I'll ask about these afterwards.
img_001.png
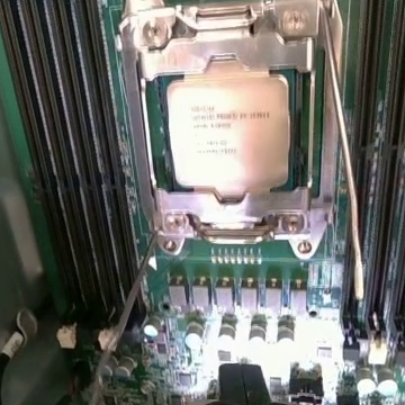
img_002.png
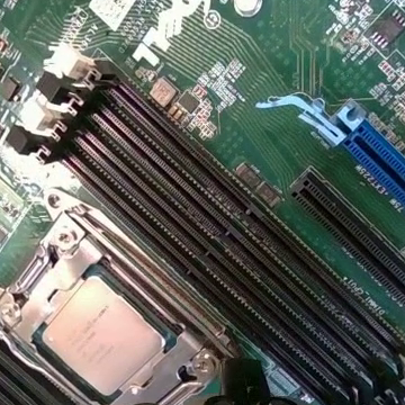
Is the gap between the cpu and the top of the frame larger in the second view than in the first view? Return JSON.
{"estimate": "yes"}

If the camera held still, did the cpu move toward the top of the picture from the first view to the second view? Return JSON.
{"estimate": "no"}

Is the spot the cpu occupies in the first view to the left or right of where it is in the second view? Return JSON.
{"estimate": "right"}

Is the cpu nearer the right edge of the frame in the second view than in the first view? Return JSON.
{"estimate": "no"}

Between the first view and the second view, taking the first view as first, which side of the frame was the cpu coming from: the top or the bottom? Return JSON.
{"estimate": "the top"}

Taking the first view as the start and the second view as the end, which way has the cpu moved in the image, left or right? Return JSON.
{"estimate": "left"}

